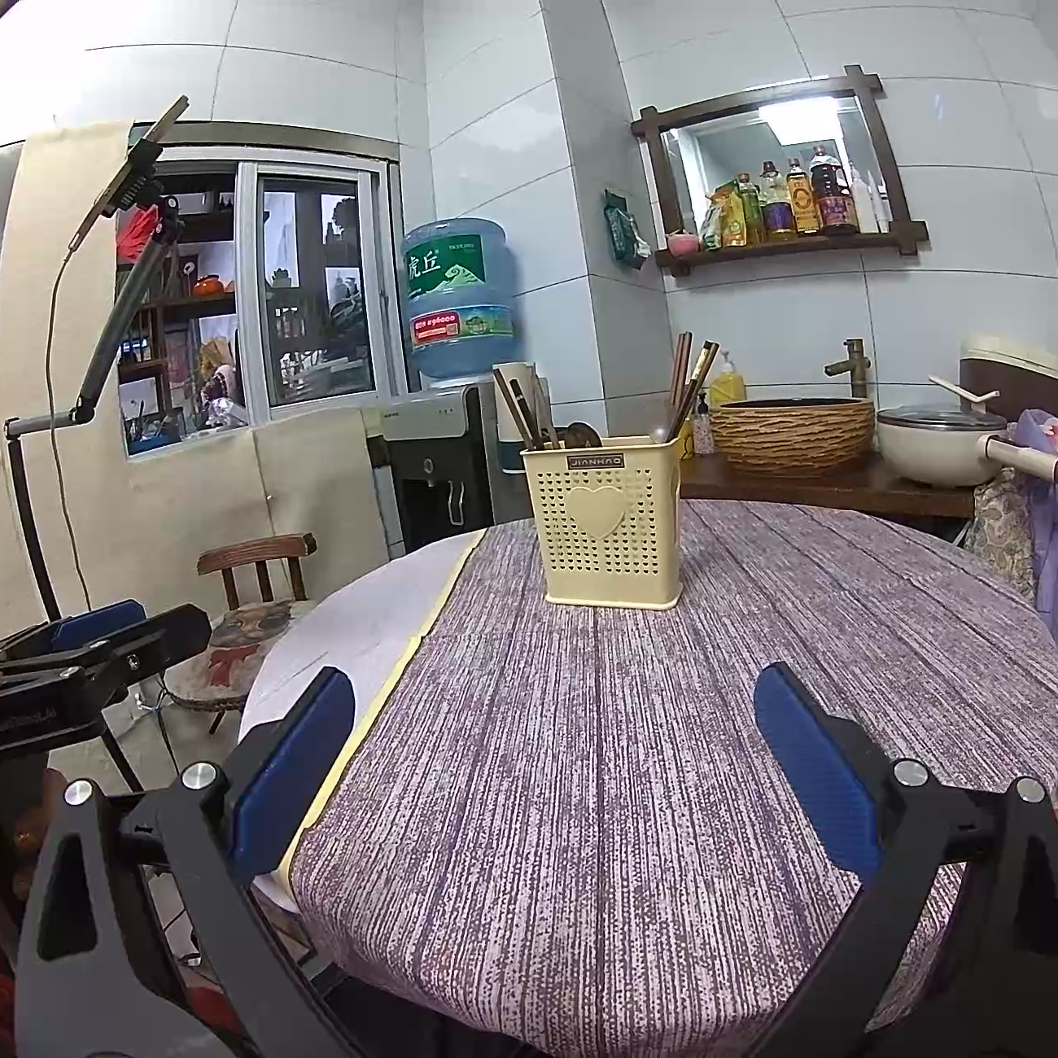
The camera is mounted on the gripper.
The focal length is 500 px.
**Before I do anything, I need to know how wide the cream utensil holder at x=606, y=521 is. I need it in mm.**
Around 133 millimetres

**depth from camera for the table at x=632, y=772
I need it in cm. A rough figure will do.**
Around 26 centimetres

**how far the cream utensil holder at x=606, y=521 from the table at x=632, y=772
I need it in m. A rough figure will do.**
Around 0.24 metres

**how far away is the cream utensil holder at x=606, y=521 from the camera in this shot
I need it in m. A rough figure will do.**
Around 0.45 metres

